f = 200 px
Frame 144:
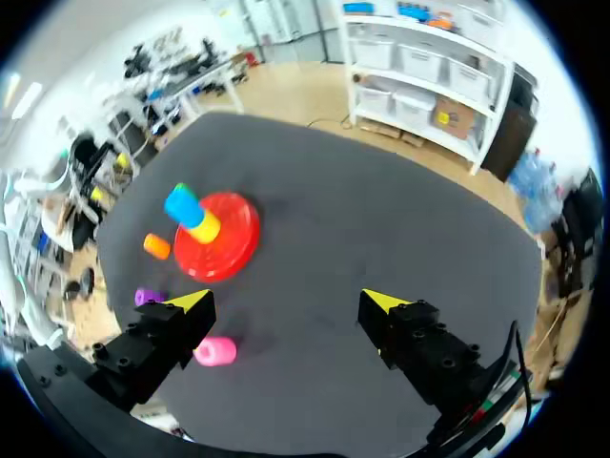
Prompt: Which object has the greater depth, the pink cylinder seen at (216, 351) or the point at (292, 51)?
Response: The point at (292, 51).

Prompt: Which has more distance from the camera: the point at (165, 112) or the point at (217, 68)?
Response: The point at (165, 112), by depth.

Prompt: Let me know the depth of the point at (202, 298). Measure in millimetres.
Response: About 89 millimetres from the camera.

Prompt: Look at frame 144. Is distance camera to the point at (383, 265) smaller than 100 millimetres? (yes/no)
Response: No.

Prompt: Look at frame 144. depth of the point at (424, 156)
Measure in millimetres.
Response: Somewhere near 1248 millimetres.

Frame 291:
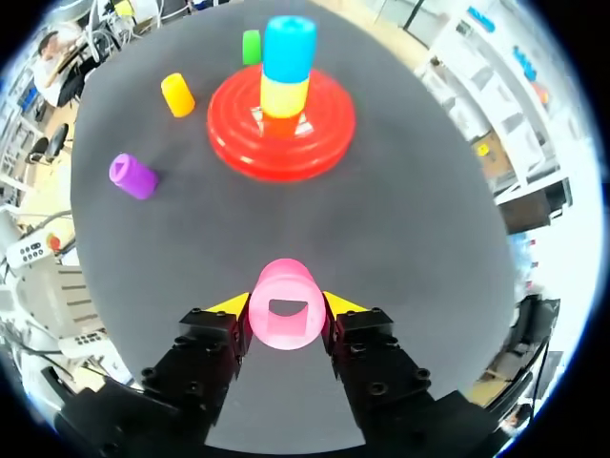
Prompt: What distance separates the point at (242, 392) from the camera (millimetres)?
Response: 159 millimetres.

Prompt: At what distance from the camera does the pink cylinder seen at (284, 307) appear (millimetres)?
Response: Somewhere near 183 millimetres.

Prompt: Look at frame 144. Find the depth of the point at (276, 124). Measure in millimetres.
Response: It's roughly 498 millimetres from the lens.

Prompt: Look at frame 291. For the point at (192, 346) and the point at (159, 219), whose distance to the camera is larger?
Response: The point at (159, 219) is farther.

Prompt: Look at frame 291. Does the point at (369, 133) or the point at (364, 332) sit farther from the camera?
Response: That would be the point at (369, 133).

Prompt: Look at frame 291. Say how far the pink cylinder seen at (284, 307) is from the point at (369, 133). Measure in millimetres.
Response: Straight line: 229 millimetres.

